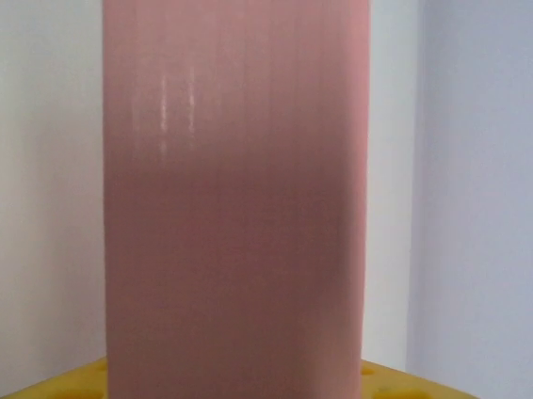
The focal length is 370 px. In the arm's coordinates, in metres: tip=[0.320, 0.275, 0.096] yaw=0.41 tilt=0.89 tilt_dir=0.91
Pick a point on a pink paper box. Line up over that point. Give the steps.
Pink paper box: at (232, 226)
Going straight down, the gripper lands at: (82, 300)
Offset right in the picture ≈ -0.025 m, after correcting for the viewing angle (in raw pixels, the point is right of the landing spot)
Offset up in the picture ≈ 0.038 m
Picture right, in the arm's axes = (cos(yaw), sin(yaw)) = (cos(0.41), sin(0.41)) = (0.917, 0.399)
Picture up, in the arm's axes = (-sin(yaw), cos(yaw)) = (-0.399, 0.917)
Move = offset right × picture right + offset up × picture up = -0.025 × (0.917, 0.399) + 0.038 × (-0.399, 0.917) = (-0.038, 0.025) m
Goal = tip + move = (0.320, 0.275) + (-0.038, 0.025) = (0.282, 0.300) m
Length of the move = √((-0.038)² + 0.025²) = 0.045 m
Lined up already (within 0.02 m)? 0.045 ≥ 0.02, so no
